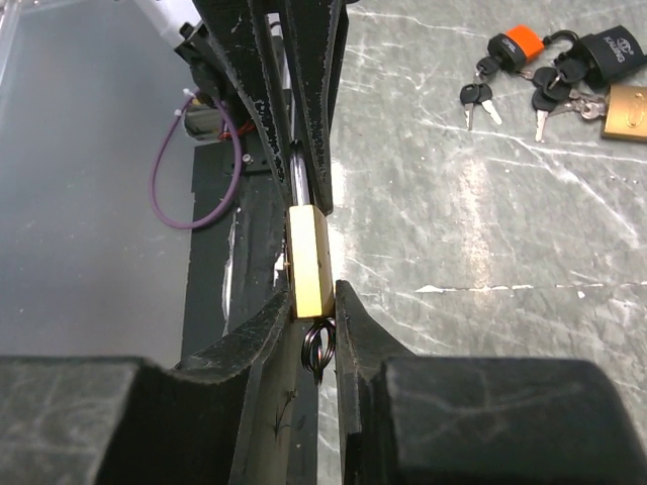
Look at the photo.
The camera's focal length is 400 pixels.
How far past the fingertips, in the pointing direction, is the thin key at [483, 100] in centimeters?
32.6
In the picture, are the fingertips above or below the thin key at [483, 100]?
below
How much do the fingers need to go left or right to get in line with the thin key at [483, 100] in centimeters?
right by 17.5
